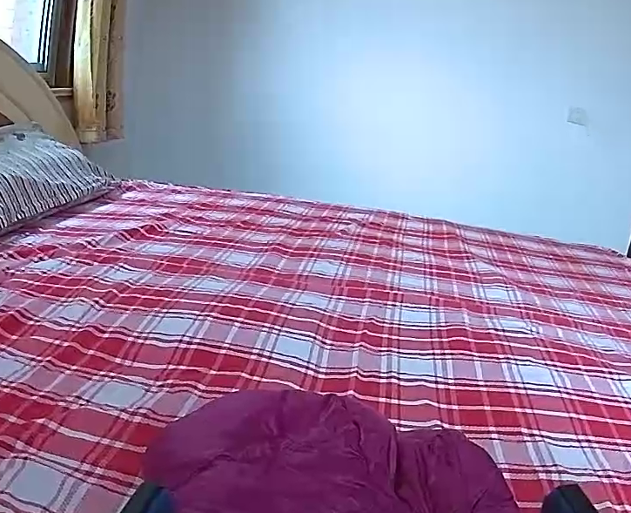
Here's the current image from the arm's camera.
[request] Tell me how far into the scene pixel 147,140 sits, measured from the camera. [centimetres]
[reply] 228.7 cm
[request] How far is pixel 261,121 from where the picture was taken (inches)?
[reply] 88.1 in
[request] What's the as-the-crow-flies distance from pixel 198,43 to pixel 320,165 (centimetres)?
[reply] 76.8 cm
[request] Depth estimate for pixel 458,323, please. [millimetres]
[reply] 723 mm
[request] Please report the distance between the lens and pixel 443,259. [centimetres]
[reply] 101.4 cm
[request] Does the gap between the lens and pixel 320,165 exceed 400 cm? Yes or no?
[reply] no
